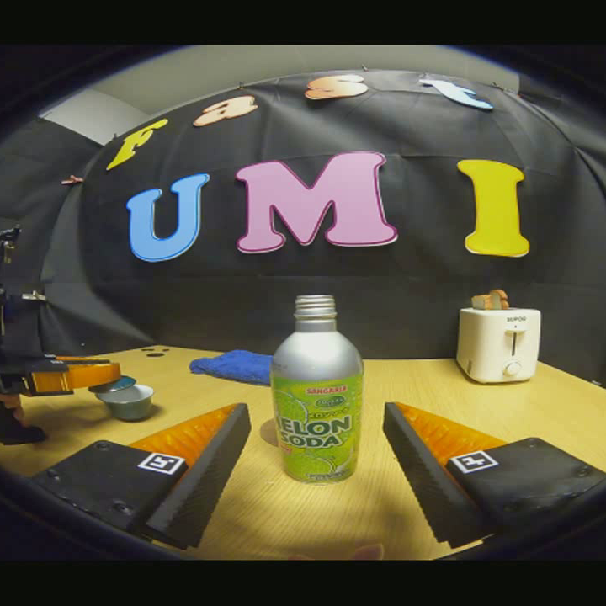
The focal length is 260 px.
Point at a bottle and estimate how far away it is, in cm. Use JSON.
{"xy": [316, 367], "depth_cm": 16.0}
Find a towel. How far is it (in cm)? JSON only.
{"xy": [241, 367], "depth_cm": 48.9}
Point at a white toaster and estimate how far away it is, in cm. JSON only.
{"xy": [500, 331], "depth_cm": 33.9}
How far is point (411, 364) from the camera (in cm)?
55.4
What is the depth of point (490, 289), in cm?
49.1
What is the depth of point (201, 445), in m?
0.092
